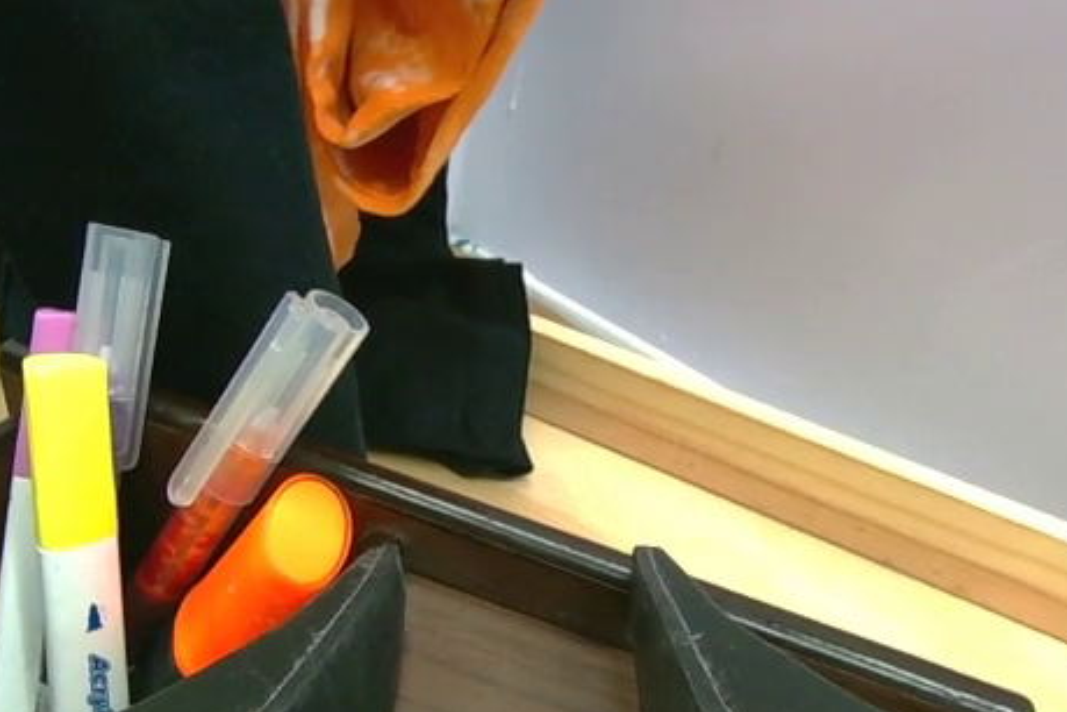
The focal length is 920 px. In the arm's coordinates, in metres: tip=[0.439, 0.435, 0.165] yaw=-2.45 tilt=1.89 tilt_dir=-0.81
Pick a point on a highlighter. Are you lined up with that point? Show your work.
Highlighter: at (66, 387)
Spot straight below the gripper: (496, 641)
Gap right in the image ≈ -0.074 m
Gap up in the image ≈ 0.009 m
Image right, in the arm's axes = (cos(yaw), sin(yaw)) = (cos(-2.45), sin(-2.45)) = (-0.770, -0.638)
Image up, in the arm's axes = (-sin(yaw), cos(yaw)) = (0.638, -0.770)
Move = gap right · image right + gap up · image up = -0.074 · (-0.770, -0.638) + 0.009 · (0.638, -0.770) = (0.063, 0.040) m
Target = tip + move = (0.439, 0.435) + (0.063, 0.040) = (0.502, 0.475) m
Length of the move = √(0.063² + 0.040²) = 0.075 m
Lined up (within 0.02 m)? 0.075 ≥ 0.02, so no
